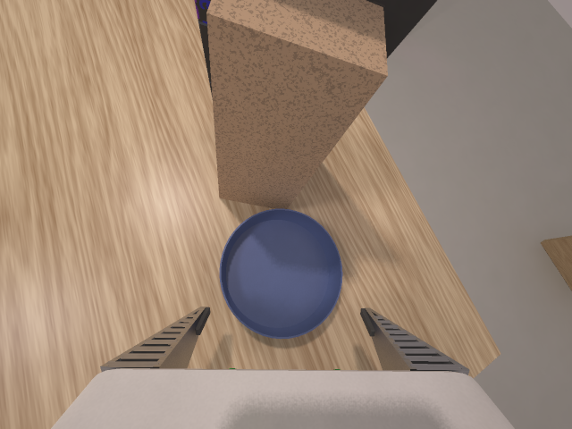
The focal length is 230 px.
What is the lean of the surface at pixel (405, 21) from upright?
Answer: 14°
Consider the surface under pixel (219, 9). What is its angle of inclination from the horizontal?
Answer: 0°
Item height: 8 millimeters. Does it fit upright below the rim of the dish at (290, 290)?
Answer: yes
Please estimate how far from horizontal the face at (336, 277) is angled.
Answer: 82°
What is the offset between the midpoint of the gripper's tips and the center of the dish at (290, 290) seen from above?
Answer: 27 millimeters
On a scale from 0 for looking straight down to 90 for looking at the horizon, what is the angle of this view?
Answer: 23°
